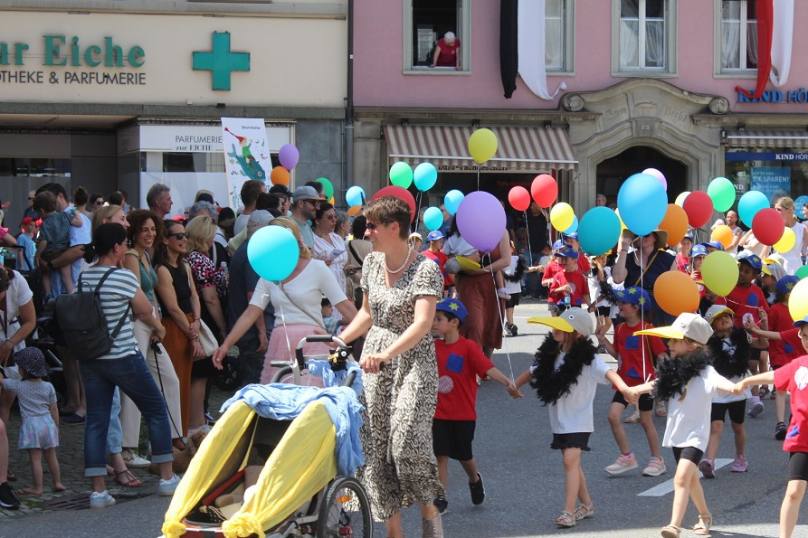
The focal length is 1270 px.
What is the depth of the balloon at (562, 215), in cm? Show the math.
Edges: (562, 201), (562, 232)
True size ≈ 38.2 cm
Apparent size = 232 - 201 = 31 px
Depth = focal length × true size / apparent size = 1270 × 38.2 / 31 = 1565.0 cm
